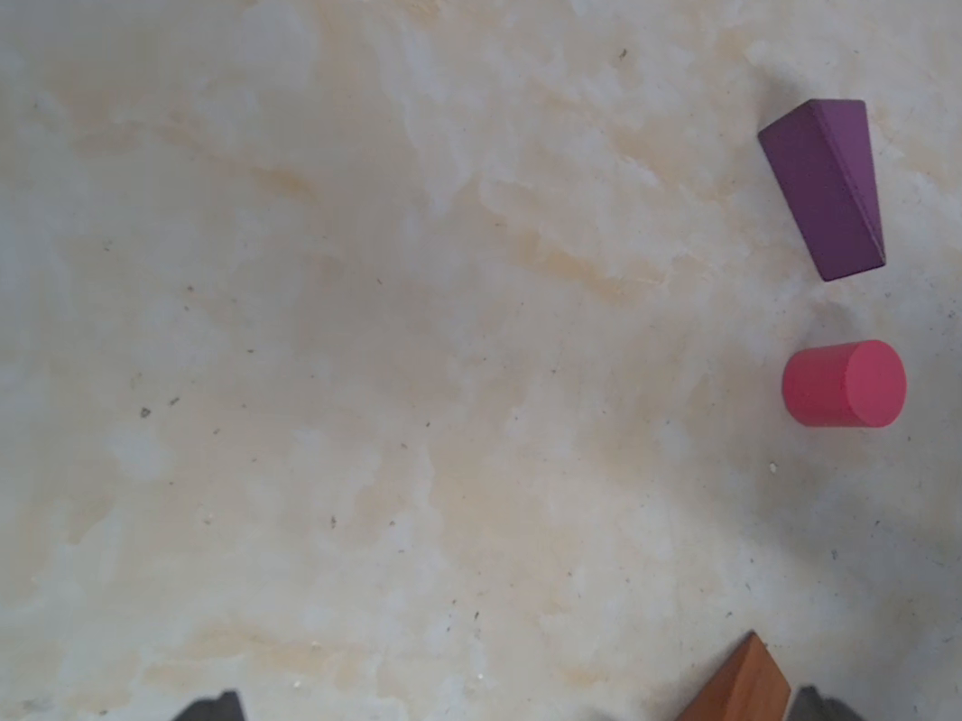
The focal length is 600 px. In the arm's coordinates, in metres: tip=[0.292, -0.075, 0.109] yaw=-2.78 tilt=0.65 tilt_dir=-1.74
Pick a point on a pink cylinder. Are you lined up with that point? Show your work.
Pink cylinder: at (845, 381)
Spot straight below the gripper: (384, 574)
Error right in the picture ≈ 0.155 m
Error up in the picture ≈ 0.057 m
Picture right, in the arm's axes = (cos(yaw), sin(yaw)) = (cos(-2.78), sin(-2.78)) = (-0.935, -0.354)
Picture up, in the arm's axes = (-sin(yaw), cos(yaw)) = (0.354, -0.935)
Move = error right × picture right + error up × picture up = 0.155 × (-0.935, -0.354) + 0.057 × (0.354, -0.935) = (-0.125, -0.108) m
New position = tip + move = (0.292, -0.075) + (-0.125, -0.108) = (0.167, -0.183) m
Distance to move = √((-0.125)² + (-0.108)²) = 0.165 m
Lined up (within 0.02 m)? 0.165 ≥ 0.02, so no
